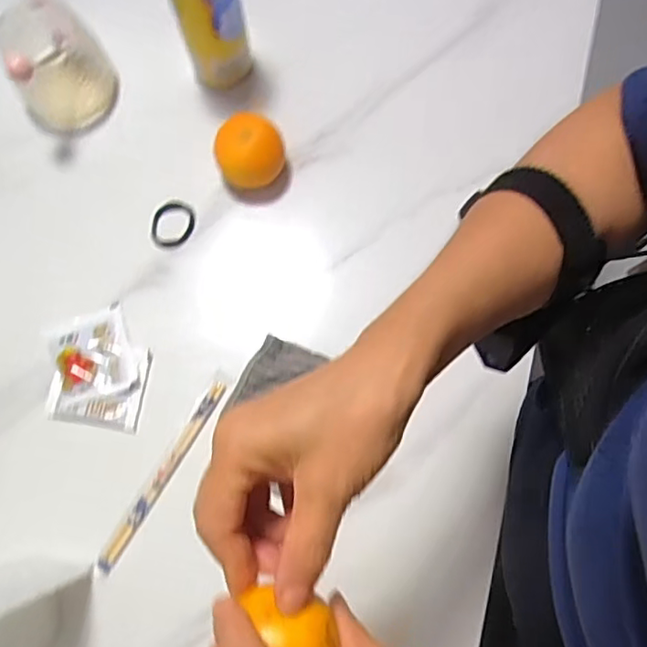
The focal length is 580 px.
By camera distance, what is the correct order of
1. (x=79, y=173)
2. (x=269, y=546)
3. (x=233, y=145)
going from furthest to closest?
(x=79, y=173) > (x=233, y=145) > (x=269, y=546)

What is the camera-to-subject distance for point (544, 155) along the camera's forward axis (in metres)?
0.306

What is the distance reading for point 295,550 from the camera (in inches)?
9.08

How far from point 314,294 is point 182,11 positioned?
280mm

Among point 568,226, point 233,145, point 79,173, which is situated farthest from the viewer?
point 79,173

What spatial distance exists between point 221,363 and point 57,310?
0.561 ft

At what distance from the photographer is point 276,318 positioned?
0.583 m

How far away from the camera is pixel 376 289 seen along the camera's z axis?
58.5 centimetres

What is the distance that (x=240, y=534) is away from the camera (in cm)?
24.1

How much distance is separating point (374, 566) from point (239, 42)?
0.518 meters

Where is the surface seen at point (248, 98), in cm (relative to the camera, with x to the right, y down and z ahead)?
(-8.2, -24.2, 65.8)

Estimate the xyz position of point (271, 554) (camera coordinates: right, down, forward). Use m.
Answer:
(-0.024, 0.107, 0.261)

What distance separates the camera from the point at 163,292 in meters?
0.592

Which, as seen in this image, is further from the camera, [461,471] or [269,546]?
[461,471]

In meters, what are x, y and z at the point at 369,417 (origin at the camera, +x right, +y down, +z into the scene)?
(0.019, 0.038, 0.232)

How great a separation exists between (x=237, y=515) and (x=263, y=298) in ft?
1.213

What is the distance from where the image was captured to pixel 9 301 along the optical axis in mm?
581

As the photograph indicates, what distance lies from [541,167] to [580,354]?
0.399ft

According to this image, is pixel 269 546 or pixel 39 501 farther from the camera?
pixel 39 501

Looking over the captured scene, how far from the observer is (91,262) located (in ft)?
1.966

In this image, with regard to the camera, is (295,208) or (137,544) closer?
(137,544)

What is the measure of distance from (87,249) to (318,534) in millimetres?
472

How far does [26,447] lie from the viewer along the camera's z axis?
1.810 feet
